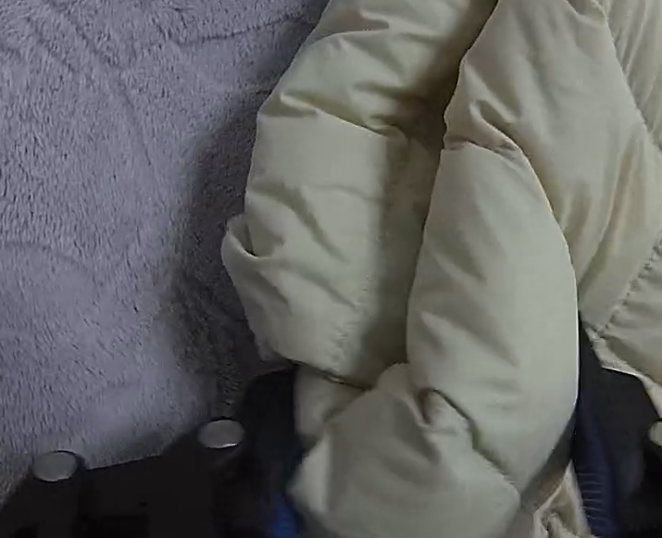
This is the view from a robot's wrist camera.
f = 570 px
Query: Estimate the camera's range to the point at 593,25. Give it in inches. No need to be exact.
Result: roughly 3 inches
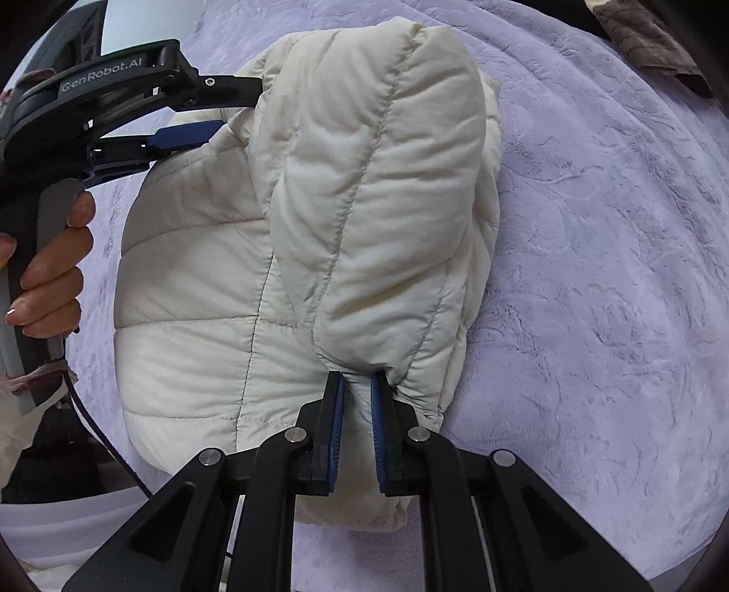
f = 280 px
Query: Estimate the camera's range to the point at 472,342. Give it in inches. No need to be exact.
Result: roughly 5 inches
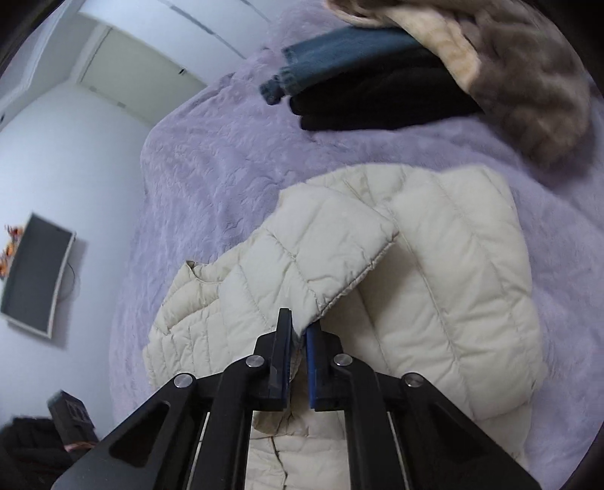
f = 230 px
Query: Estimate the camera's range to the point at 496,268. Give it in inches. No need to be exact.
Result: roughly 4 inches
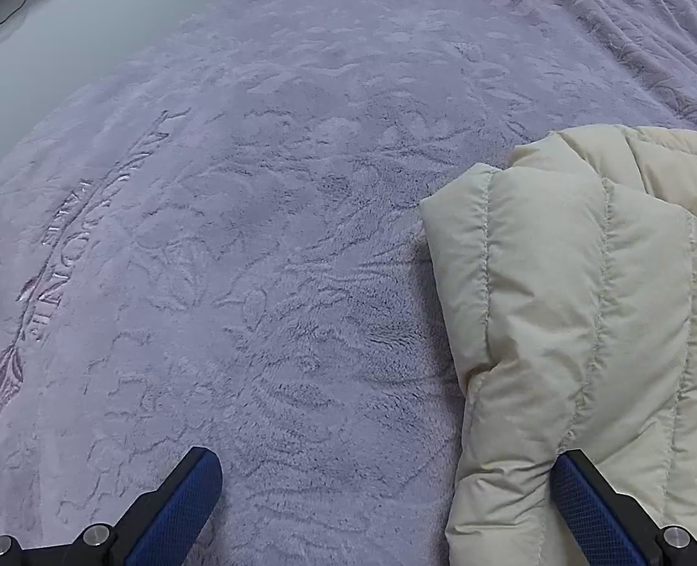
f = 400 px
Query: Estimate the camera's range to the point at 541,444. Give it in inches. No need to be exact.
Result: roughly 3 inches
